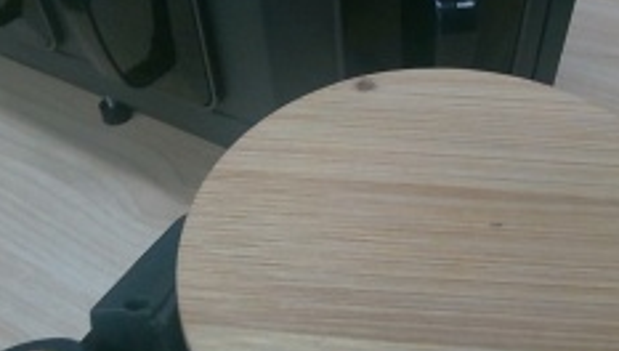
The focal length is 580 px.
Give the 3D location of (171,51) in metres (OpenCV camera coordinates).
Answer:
(-0.058, -0.053, 0.259)

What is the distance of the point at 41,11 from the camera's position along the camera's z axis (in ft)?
0.98

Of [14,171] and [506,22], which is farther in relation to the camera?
[14,171]

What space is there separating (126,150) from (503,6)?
20.3 centimetres

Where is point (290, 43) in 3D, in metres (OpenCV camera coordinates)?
(-0.006, -0.050, 0.226)

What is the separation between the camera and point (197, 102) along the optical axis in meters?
0.27

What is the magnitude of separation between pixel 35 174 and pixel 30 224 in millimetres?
35

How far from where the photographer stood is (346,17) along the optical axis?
21.9cm

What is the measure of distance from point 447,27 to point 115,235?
0.17 m

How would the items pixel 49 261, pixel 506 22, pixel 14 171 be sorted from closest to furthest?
pixel 506 22
pixel 49 261
pixel 14 171

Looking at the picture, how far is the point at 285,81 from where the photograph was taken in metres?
0.24

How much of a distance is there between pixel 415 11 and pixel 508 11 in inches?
1.61

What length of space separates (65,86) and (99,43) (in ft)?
0.45

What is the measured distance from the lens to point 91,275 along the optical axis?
0.26m

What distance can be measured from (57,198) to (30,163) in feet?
0.11

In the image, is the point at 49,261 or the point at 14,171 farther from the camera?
the point at 14,171

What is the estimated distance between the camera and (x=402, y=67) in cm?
24.6

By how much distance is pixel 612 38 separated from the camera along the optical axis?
14.08 inches

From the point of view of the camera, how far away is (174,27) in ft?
0.81

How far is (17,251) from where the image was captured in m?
0.28

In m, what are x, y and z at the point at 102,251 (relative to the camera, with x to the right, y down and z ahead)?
(-0.092, 0.034, 0.271)

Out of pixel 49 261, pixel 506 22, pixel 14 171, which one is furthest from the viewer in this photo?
pixel 14 171
